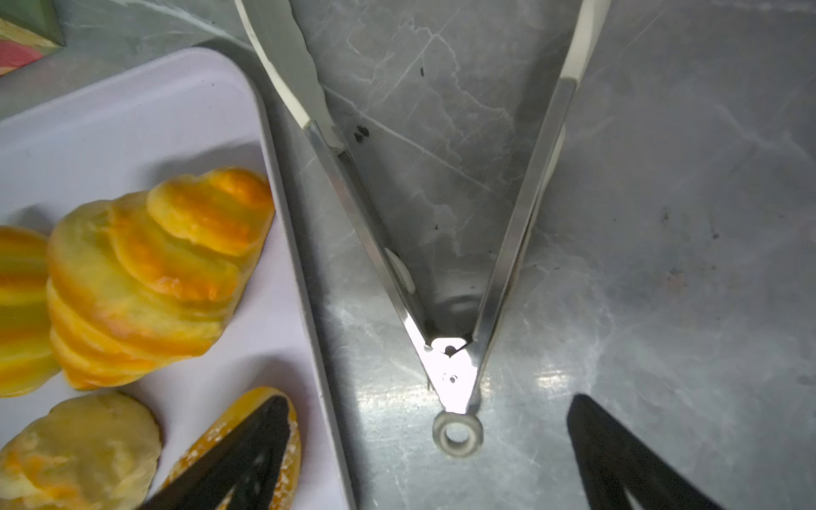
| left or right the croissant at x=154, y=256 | Left. |
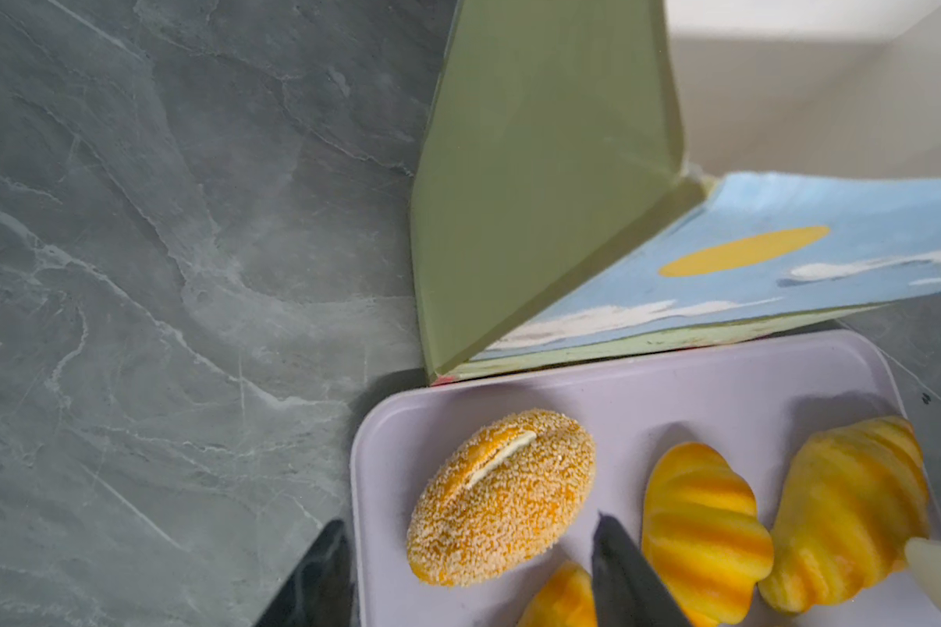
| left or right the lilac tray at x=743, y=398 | Right. |
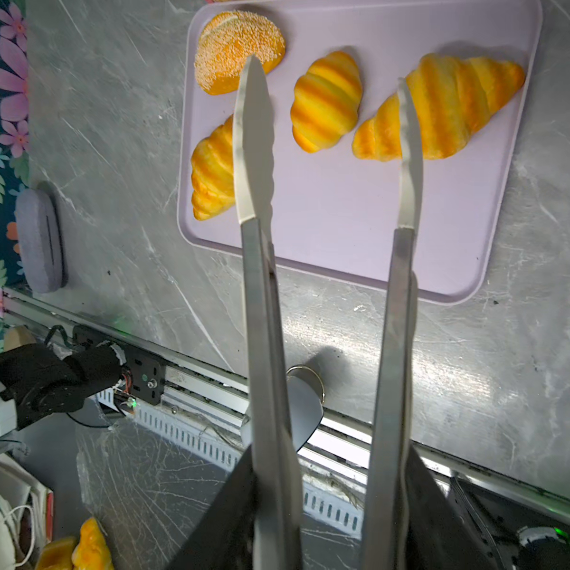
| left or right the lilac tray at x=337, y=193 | Right. |
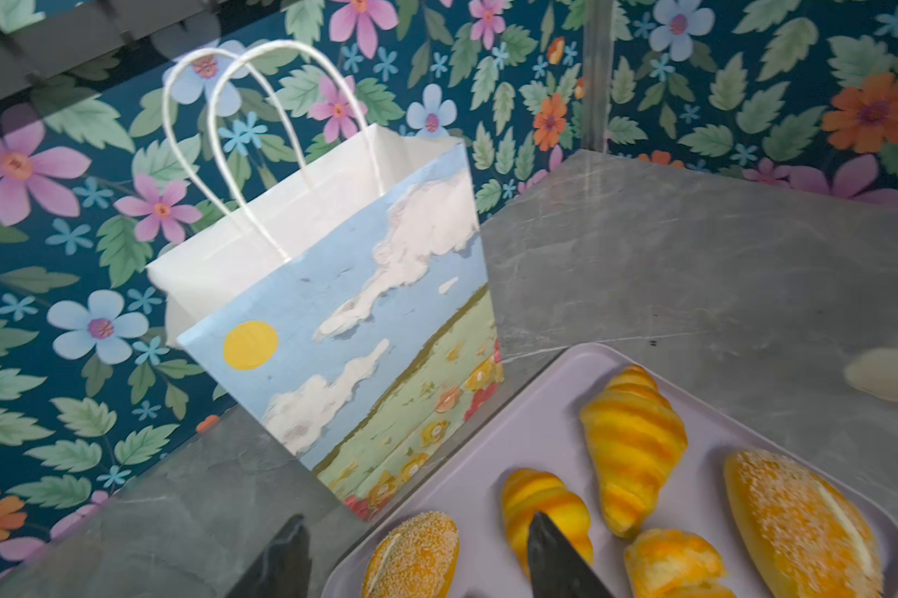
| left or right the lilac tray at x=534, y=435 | Right. |
